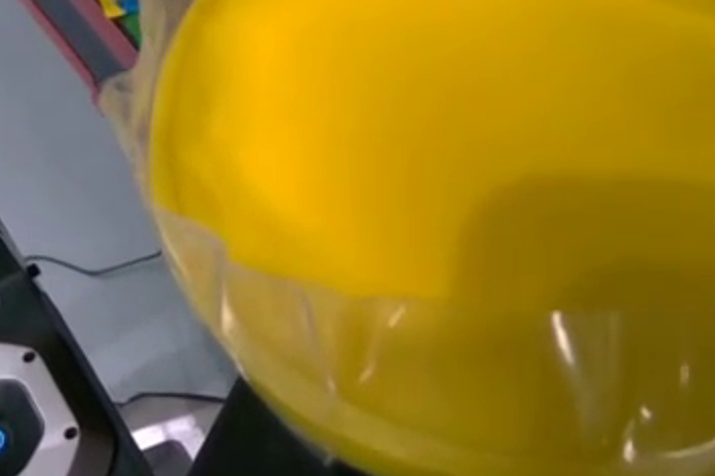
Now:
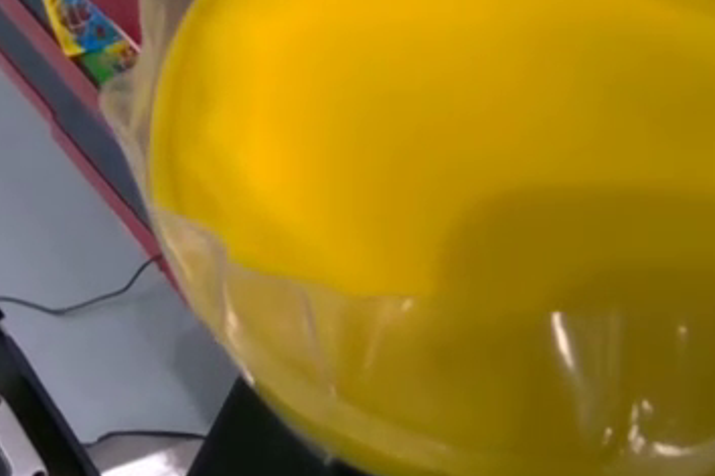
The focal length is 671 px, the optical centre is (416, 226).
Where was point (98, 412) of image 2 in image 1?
[129, 372]
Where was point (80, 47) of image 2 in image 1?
[120, 9]
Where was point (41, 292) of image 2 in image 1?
[78, 253]
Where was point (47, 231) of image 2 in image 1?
[85, 193]
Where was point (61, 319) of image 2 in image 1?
[96, 279]
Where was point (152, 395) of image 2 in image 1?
[183, 359]
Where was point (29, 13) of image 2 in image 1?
out of view
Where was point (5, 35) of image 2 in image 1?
out of view
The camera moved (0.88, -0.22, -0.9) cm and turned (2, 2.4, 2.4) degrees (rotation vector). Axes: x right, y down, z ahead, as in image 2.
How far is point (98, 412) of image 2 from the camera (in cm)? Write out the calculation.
Match in image 1: (129, 372)
Lens distortion: small
Without the rotation = (129, 372) rotated by (-2, -2.4, -2.4) degrees = (100, 413)
Parallax in x = 100 - 98 = 2 px, too small to triangulate
Depth by eye ≈ 118.5 cm
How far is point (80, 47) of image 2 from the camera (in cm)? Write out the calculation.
Match in image 1: (120, 9)
Lens distortion: small
Without the rotation = (120, 9) rotated by (-2, -2.4, -2.4) degrees = (81, 44)
Parallax in y = 44 - 47 = -3 px, too small to triangulate
Depth by eye ≈ 91.1 cm
